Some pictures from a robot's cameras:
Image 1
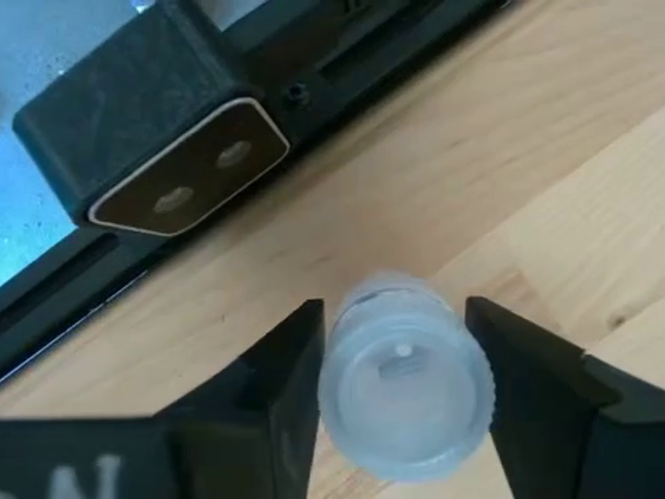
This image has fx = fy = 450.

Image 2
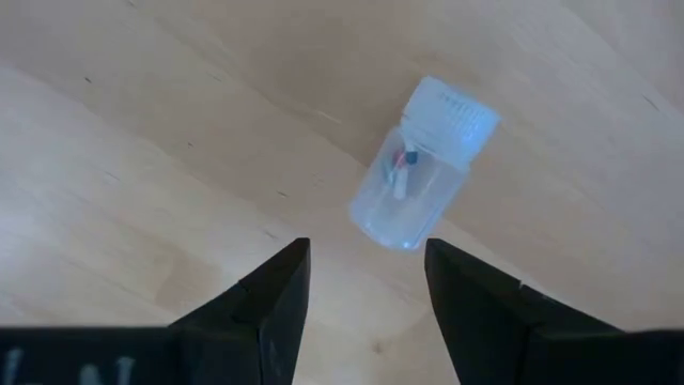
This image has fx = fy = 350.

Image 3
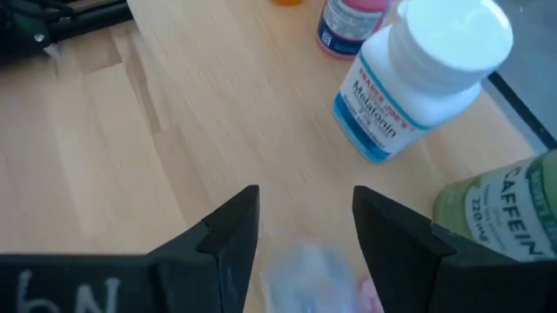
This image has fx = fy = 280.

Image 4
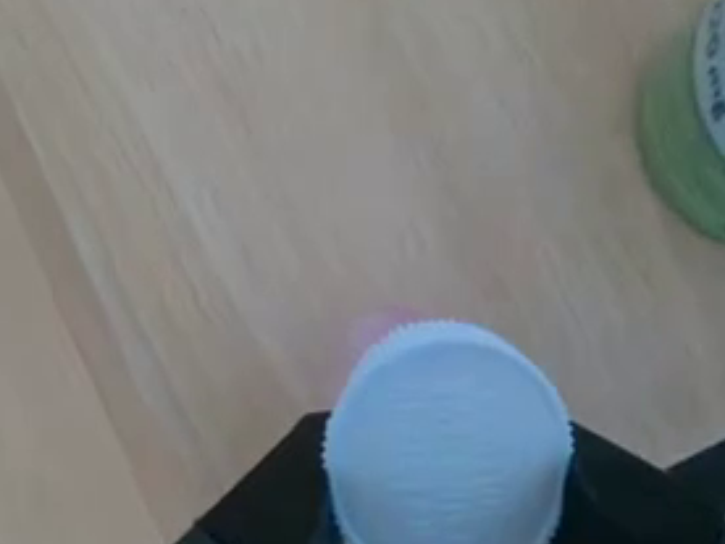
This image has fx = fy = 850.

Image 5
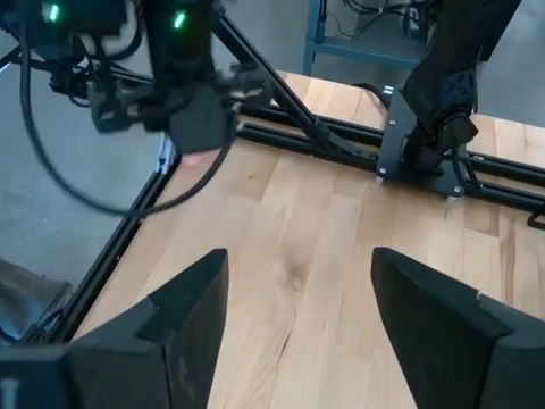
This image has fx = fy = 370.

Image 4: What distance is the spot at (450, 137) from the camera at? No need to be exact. About 0.16 m.
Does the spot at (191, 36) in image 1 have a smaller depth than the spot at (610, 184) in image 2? Yes.
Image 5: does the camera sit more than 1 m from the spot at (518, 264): No.
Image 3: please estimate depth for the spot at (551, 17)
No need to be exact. About 1.47 m.
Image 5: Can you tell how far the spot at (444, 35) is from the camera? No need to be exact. About 0.40 m.
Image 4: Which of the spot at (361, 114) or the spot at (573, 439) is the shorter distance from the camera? The spot at (573, 439).
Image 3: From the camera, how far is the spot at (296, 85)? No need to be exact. About 0.18 m.
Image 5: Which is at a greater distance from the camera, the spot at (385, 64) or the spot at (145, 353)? The spot at (385, 64).
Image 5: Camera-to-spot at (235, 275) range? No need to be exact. About 0.47 m.
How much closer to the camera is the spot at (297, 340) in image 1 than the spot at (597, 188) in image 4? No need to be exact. 0.08 m.
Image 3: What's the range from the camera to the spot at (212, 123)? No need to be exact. About 0.17 m.
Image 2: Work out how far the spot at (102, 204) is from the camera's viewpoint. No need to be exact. About 0.17 m.
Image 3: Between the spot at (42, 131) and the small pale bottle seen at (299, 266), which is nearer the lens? The small pale bottle seen at (299, 266).
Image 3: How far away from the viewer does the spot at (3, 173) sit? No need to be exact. About 0.29 m.
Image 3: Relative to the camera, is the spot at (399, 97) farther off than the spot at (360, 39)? No.
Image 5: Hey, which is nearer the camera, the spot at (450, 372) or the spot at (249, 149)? The spot at (450, 372).
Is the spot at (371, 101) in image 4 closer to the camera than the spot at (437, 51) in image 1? No.
